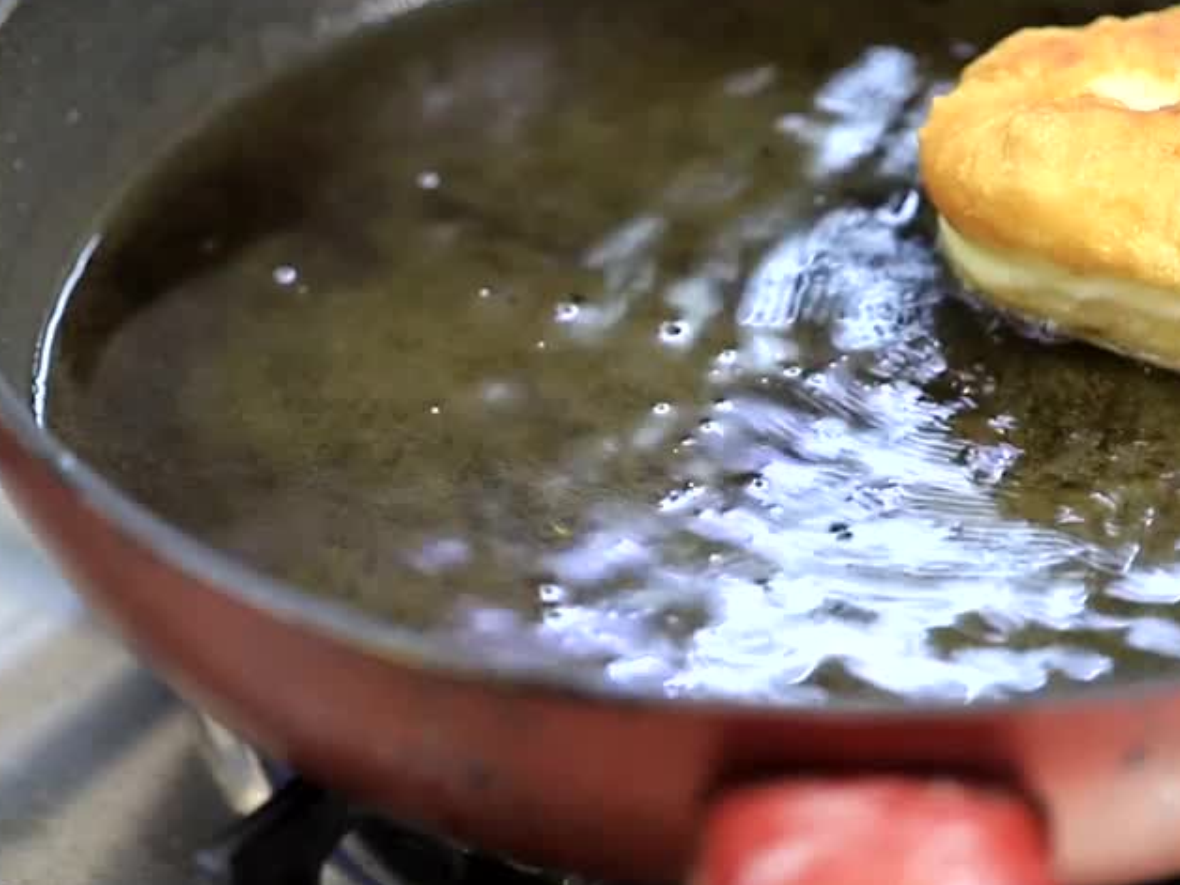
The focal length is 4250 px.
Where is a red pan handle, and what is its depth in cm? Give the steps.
Location: (874, 863)
Edge pixels: (696, 863), (1047, 863)
Size in pixels = 1047 - 696 = 351 px
Physical size ~ 3.8 cm
Depth = focal length * physical size / size in pixels = 4250 * 3.8 / 351 = 46.0 cm
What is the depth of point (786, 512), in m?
0.558
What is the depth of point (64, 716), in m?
0.597
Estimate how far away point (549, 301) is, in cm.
60.5
